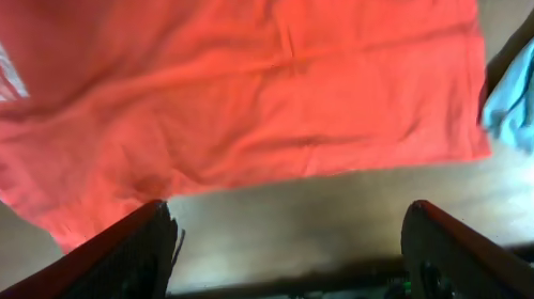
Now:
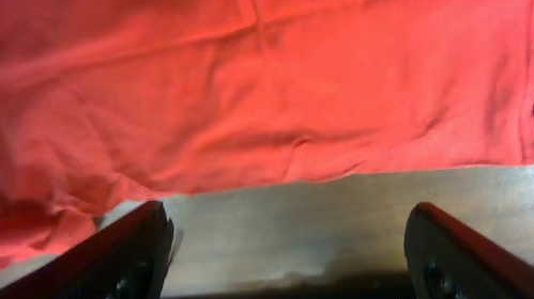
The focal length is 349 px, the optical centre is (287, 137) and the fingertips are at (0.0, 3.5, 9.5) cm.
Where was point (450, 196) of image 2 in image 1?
[427, 187]
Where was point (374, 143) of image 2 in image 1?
[370, 145]
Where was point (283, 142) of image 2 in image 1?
[305, 144]
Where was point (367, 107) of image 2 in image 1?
[366, 118]
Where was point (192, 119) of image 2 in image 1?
[237, 127]
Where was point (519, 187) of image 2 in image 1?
[472, 177]
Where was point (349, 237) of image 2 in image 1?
[349, 227]
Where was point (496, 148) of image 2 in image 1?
[455, 148]
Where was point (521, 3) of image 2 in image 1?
[460, 51]
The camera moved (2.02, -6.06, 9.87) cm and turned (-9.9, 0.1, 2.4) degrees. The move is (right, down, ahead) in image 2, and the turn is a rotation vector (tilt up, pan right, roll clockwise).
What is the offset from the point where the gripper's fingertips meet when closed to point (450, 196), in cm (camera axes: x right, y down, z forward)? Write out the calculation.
In image 1: (427, 187)
Lens distortion: small
With the camera's turn undone = (427, 187) rotated by (9.9, -0.1, -2.4) degrees = (426, 121)
Shift in y = 121 - 196 = -75 px
Pixels from centre = 121 - 137 = -16 px
Depth = (focal length · move down - pixels from centre · move ahead) / shift = (349 · (-6.06) - (-16) · 9.87) / (-75) = (-2114.94 - (-157.92)) / (-75) = -1957.02 / (-75) = 26.1 cm
Right of the camera = (x - centre x) · depth / focal length = (450 - 287) · 26.1 / 349 = 12.2 cm
Down from the camera = (y - centre y) · depth / focal length = (196 - 137) · 26.1 / 349 = 4.4 cm
Offset = (right, down, depth) - fingertips = (12.2, 4.4, 26.1) - (0.0, 3.5, 9.5) = (12.2, 0.9, 16.6) cm
Between the fingers? no
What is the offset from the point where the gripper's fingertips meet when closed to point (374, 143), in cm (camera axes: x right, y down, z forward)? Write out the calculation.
In image 1: (370, 145)
Lens distortion: small
With the camera's turn undone = (370, 145) rotated by (9.9, -0.1, -2.4) degrees = (369, 81)
Shift in y = 81 - 143 = -62 px
Pixels from centre = 81 - 137 = -56 px
Depth = (focal length · move down - pixels from centre · move ahead) / shift = (349 · (-6.06) - (-56) · 9.87) / (-62) = (-2114.94 - (-552.72)) / (-62) = -1562.22 / (-62) = 25.2 cm
Right of the camera = (x - centre x) · depth / focal length = (374 - 287) · 25.2 / 349 = 6.3 cm
Down from the camera = (y - centre y) · depth / focal length = (143 - 137) · 25.2 / 349 = 0.4 cm
Offset = (right, down, depth) - fingertips = (6.3, 0.4, 25.2) - (0.0, 3.5, 9.5) = (6.3, -3.1, 15.7) cm
Between the fingers? no
